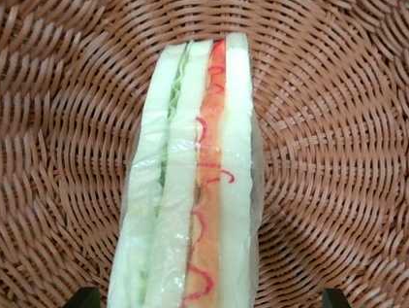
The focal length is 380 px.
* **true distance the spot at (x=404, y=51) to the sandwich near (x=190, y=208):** 5.9 inches
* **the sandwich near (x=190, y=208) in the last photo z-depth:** 5.6 inches
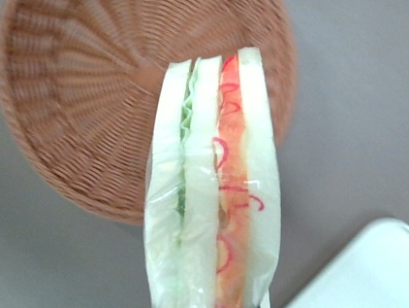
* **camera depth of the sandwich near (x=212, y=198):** 4.9 inches
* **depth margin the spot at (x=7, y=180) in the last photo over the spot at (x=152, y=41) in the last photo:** 2.5 inches
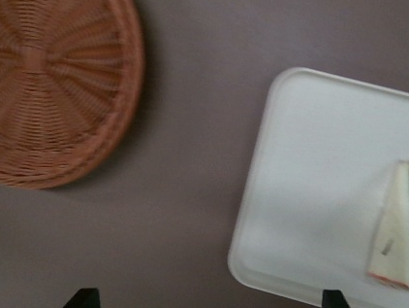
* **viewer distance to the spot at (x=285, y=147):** 16.8 inches
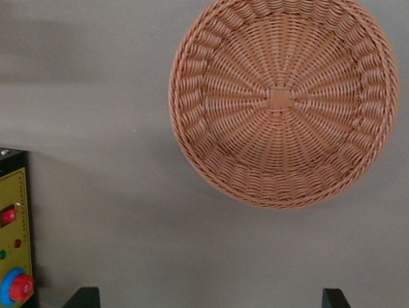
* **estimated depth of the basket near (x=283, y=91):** 20.5 inches
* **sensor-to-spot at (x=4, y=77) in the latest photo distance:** 23.5 inches
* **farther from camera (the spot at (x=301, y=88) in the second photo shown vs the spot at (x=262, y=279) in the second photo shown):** the spot at (x=301, y=88) in the second photo shown
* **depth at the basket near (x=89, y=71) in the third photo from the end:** 16.6 inches
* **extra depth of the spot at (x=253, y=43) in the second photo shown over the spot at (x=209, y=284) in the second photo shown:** 10.7 inches
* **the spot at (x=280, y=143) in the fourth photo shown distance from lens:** 21.2 inches
